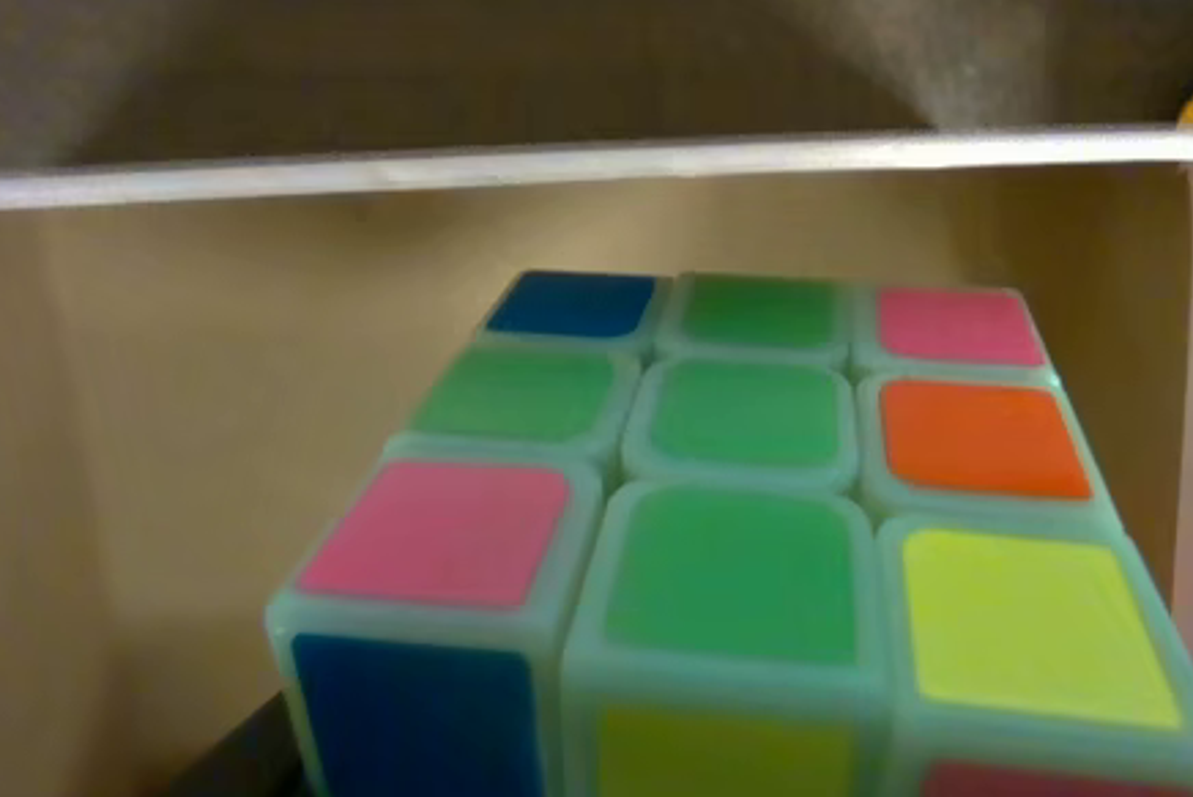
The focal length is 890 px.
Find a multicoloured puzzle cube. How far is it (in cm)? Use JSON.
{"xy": [800, 655], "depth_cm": 5.3}
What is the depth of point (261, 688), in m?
0.200
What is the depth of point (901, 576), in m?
0.059
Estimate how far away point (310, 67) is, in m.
0.175
